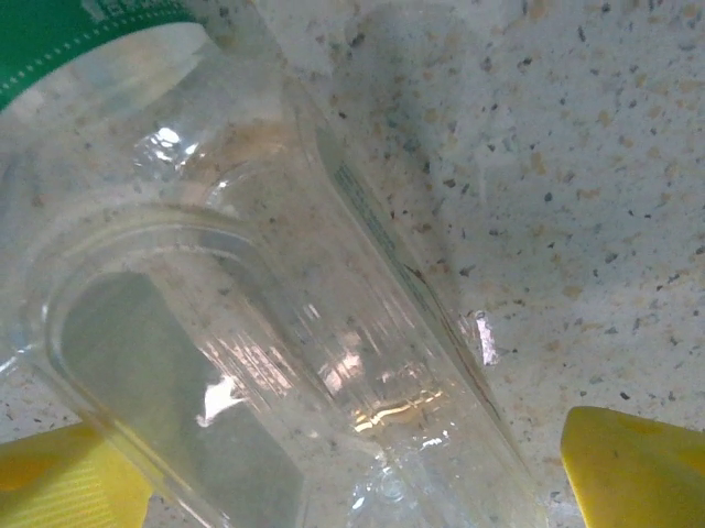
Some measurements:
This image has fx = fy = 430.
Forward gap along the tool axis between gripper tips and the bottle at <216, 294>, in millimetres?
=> 38
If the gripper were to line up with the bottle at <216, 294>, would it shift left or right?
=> left
